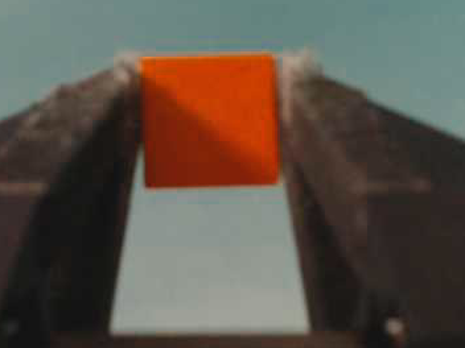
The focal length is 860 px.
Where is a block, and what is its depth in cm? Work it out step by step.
Location: (209, 119)
Opposite edges: (142, 124), (277, 118)
Size in the image = sqrt((277 - 142)^2 + (124 - 118)^2) = 135 px
Actual size ≈ 2.4 cm
Distance = focal length * actual size / size in the image = 860 * 2.4 / 135 = 15.3 cm
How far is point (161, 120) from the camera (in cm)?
15.4
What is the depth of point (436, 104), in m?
0.312
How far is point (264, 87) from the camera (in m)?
0.153
